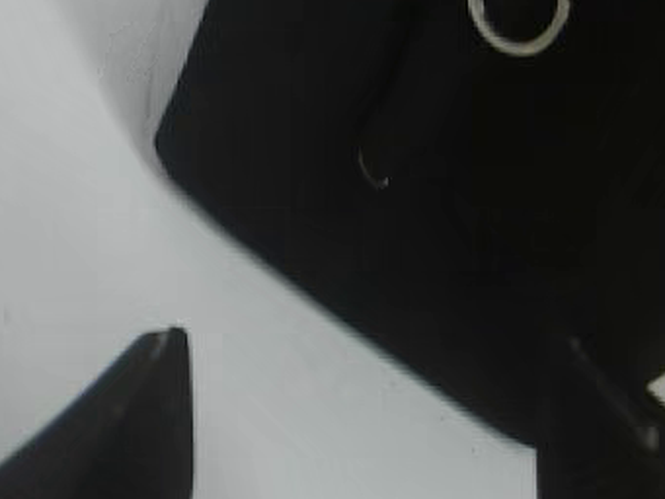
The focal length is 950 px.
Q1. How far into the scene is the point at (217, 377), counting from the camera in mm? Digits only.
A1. 237

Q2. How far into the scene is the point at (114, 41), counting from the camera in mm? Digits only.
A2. 263

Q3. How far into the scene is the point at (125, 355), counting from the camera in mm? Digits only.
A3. 111

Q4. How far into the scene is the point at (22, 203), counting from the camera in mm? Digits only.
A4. 241

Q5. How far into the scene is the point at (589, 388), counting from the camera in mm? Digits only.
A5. 102

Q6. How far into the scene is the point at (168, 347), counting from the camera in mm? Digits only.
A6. 113

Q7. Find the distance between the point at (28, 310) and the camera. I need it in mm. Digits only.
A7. 234

